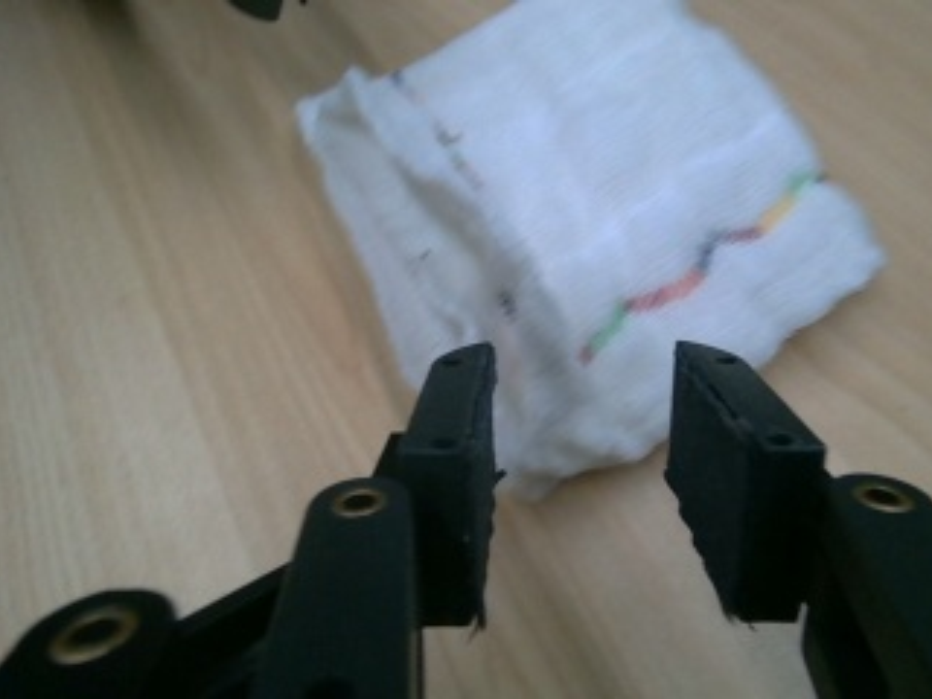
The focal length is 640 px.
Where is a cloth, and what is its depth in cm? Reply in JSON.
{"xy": [595, 211], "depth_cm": 16.5}
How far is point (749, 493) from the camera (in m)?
0.07
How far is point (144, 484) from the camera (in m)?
0.14
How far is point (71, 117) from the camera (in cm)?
20.9
